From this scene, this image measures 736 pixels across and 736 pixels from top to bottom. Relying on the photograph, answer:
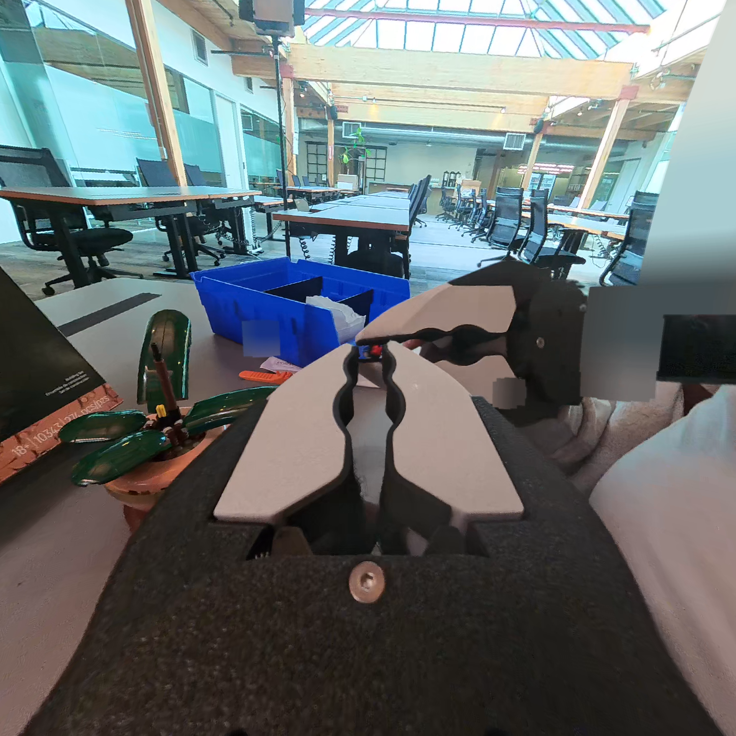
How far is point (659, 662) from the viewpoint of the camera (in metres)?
0.044

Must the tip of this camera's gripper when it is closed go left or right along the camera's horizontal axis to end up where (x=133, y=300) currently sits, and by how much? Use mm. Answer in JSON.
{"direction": "left", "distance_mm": 487}

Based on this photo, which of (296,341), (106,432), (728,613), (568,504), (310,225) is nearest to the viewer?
(568,504)

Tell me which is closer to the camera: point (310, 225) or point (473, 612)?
point (473, 612)

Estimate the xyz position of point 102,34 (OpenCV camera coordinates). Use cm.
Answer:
(-352.5, -443.2, 410.6)

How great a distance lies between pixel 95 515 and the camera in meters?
0.241

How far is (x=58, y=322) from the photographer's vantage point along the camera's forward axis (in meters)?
0.531

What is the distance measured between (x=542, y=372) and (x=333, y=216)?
187.4cm

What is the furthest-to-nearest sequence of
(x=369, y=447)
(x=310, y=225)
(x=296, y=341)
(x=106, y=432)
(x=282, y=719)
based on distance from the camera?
(x=310, y=225), (x=296, y=341), (x=369, y=447), (x=106, y=432), (x=282, y=719)

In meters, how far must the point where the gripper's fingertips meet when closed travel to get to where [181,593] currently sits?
0.108

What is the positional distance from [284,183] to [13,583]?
83.74 inches

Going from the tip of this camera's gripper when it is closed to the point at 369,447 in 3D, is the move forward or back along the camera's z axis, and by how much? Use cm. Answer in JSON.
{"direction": "forward", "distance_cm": 17.9}

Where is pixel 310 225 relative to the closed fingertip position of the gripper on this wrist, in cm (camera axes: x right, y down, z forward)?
(-33.5, -82.3, 166.0)

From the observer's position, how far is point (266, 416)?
8.8cm

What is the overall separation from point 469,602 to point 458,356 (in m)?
0.146

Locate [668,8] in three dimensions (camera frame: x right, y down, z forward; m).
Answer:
(4.173, -4.992, 4.285)

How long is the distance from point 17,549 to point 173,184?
4.269 metres

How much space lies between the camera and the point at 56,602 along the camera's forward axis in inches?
7.54

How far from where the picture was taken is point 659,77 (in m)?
4.793

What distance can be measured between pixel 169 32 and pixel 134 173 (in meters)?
2.326

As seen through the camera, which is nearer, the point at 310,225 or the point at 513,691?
the point at 513,691

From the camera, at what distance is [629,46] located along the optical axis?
15.620 feet

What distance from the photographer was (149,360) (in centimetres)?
22.7

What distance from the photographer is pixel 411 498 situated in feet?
0.225

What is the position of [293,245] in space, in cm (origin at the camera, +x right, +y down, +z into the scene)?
(-115.8, -190.7, 482.3)

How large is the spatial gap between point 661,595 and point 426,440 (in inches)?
7.71

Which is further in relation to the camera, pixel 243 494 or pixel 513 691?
pixel 243 494
